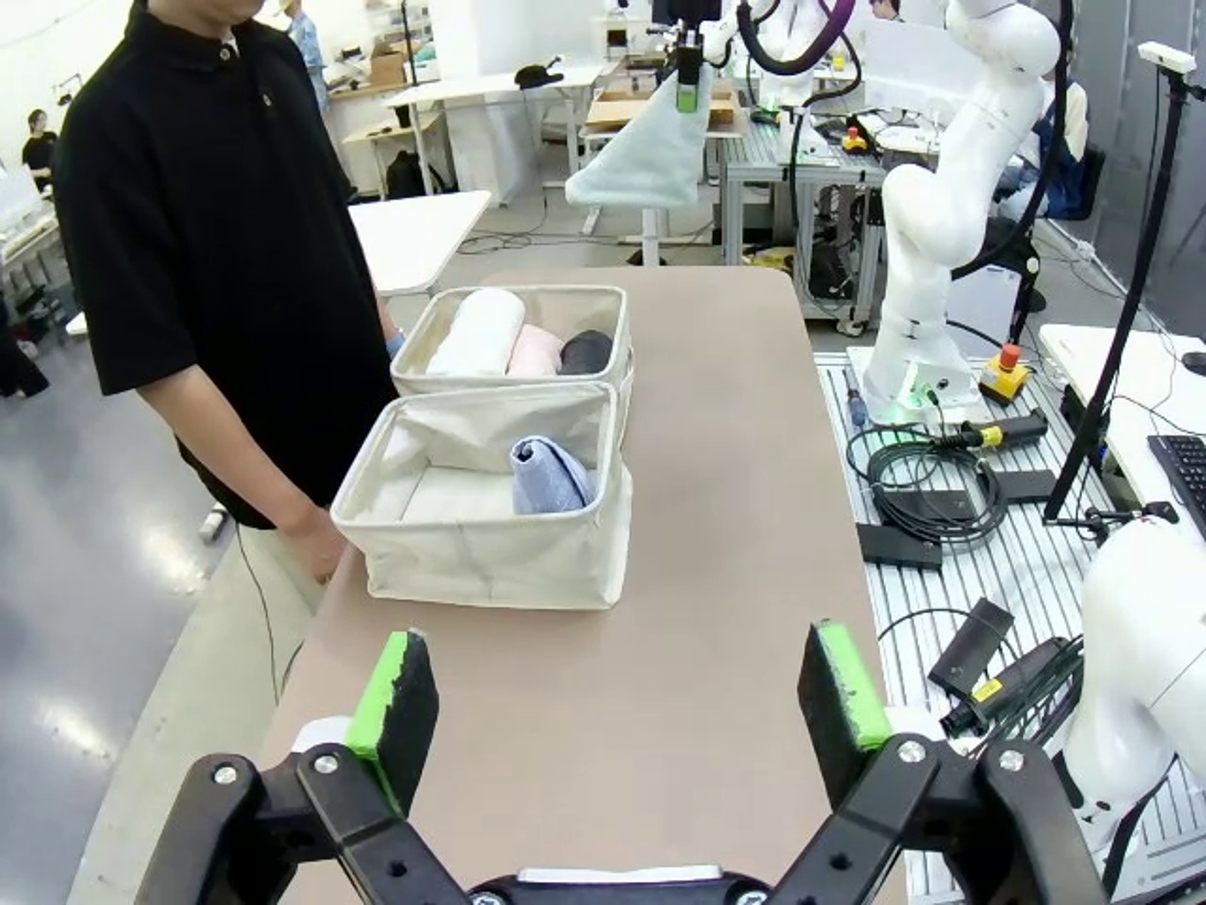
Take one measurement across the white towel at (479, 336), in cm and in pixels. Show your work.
Physical span ≈ 8.7 cm
Edge pixels: (450, 326), (512, 348)
Span in pixels = √((512 − 450)² + (348 − 326)²) = 66 px
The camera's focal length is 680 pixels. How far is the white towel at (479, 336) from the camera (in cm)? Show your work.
Depth = focal length × physical span / span in pixels = 680 × 8.7 / 66 = 89.6 cm
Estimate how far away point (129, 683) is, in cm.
161.9
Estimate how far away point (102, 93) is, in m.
0.476
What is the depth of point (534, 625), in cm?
67.8
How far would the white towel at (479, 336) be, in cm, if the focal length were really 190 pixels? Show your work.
Depth = focal length × physical span / span in pixels = 190 × 8.7 / 66 = 25.0 cm
